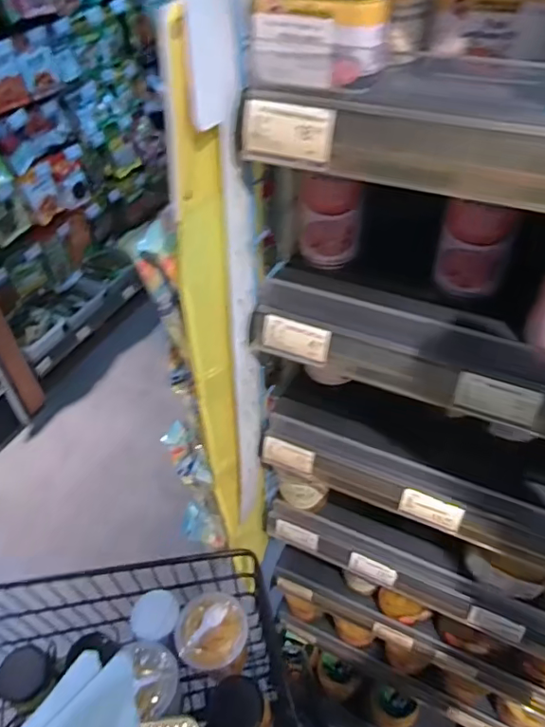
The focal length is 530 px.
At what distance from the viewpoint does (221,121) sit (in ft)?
1.296

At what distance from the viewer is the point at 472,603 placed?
0.735 m

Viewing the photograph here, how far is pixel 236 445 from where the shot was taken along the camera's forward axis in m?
0.646

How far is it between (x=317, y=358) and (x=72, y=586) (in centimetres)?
50.7

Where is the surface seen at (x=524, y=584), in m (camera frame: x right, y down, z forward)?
(0.326, 0.285, 0.687)

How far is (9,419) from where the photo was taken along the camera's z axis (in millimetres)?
2168

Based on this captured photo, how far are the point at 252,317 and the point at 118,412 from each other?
1744mm

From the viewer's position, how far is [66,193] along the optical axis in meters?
2.282

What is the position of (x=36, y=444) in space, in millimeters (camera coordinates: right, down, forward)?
(-972, 334, 2183)

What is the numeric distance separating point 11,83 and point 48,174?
1.156 feet

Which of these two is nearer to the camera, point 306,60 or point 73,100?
point 306,60

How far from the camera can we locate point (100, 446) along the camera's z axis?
2.133 meters

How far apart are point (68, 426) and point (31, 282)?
672 millimetres

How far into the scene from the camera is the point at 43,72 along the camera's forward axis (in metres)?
2.020

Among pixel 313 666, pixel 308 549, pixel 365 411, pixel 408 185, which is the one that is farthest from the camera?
pixel 313 666

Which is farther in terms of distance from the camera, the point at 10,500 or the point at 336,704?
the point at 10,500

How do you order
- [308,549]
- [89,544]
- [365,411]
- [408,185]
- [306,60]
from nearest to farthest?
[306,60] < [408,185] < [365,411] < [308,549] < [89,544]

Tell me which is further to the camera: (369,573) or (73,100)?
(73,100)

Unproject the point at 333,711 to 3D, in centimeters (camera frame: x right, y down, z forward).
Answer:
(14.7, 84.4, 128.6)

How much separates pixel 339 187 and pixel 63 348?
215.6cm

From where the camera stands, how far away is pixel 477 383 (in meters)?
0.464

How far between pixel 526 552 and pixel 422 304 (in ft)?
1.006

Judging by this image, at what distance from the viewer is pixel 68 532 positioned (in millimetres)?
1985
